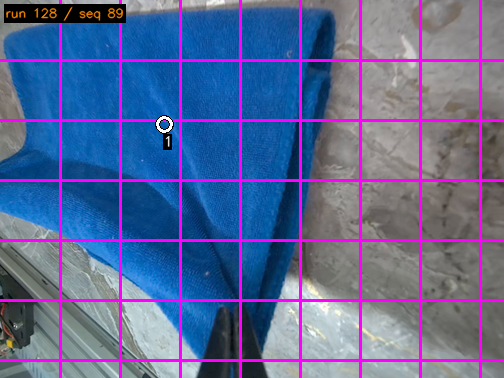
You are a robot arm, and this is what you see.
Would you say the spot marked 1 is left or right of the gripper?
left
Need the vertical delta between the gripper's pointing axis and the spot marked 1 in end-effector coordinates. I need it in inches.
up by 2.1 inches
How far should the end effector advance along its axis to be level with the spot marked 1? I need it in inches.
about 3.5 inches
